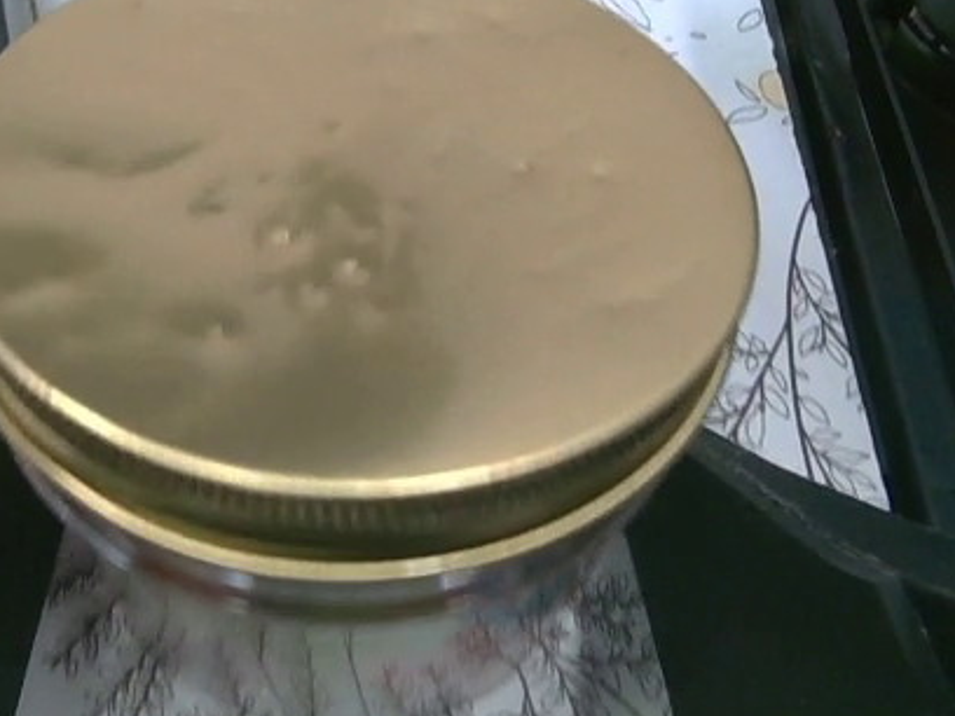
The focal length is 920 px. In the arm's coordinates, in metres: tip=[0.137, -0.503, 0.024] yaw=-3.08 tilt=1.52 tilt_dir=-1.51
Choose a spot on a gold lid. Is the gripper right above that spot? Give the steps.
Gold lid: pixel (340, 230)
Going straight down, the gripper lands at: (342, 414)
Gap right in the picture ~ 0.000 m
Gap up in the picture ~ -0.018 m, ignoring height (the point only appears above the landing spot because of the viewpoint)
Picture right, in the arm's axes = (cos(yaw), sin(yaw)) = (cos(-3.08), sin(-3.08)) = (-0.998, -0.062)
Picture up, in the arm's axes = (-sin(yaw), cos(yaw)) = (0.062, -0.998)
Move = gap right * picture right + gap up * picture up = 0.000 * (-0.998, -0.062) + (-0.018) * (0.062, -0.998) = (-0.001, 0.018) m
Goal = tip + move = (0.137, -0.503) + (-0.001, 0.018) = (0.136, -0.485) m
Length of the move = sqrt((-0.001)**2 + 0.018**2) = 0.018 m
Lined up (within 0.02 m)? 0.018 < 0.02, so yes
